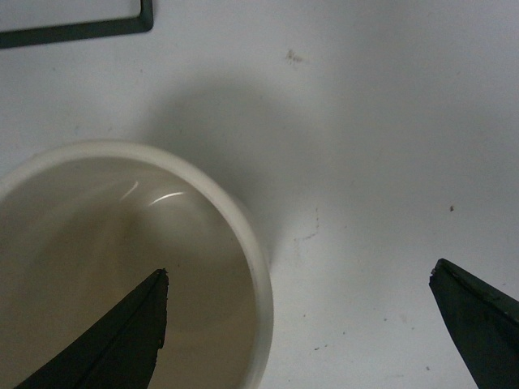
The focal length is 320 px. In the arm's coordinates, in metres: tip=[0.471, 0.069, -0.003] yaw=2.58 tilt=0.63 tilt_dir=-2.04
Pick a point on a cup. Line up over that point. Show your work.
Cup: at (89, 245)
Spot straight below the gripper: (282, 255)
Error right in the picture: about -0.093 m
Error up in the picture: about 0.004 m
Picture right, in the arm's axes = (cos(yaw), sin(yaw)) = (cos(2.58), sin(2.58)) = (-0.846, 0.533)
Picture up, in the arm's axes = (-sin(yaw), cos(yaw)) = (-0.533, -0.846)
Move = error right * picture right + error up * picture up = -0.093 * (-0.846, 0.533) + 0.004 * (-0.533, -0.846) = (0.077, -0.053) m
Goal = tip + move = (0.471, 0.069) + (0.077, -0.053) = (0.548, 0.016) m
Length of the move = sqrt(0.077^2 + (-0.053)^2) = 0.093 m
Lined up before moving (within 0.02 m)? 0.093 >= 0.02, so no
